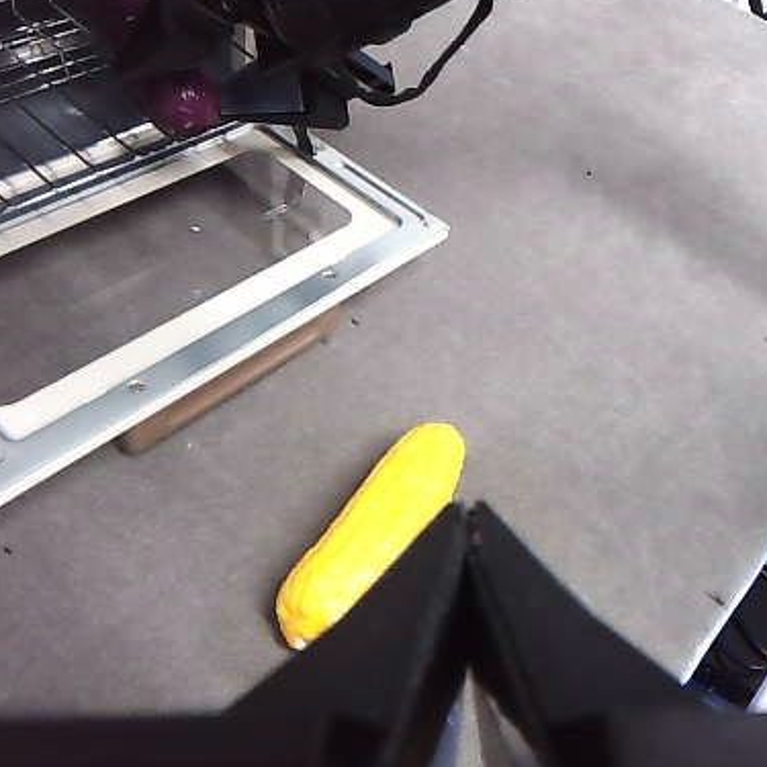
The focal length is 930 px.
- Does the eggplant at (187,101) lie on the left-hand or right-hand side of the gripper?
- Hmm, left.
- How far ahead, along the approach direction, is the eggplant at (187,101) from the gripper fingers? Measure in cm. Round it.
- About 41 centimeters.
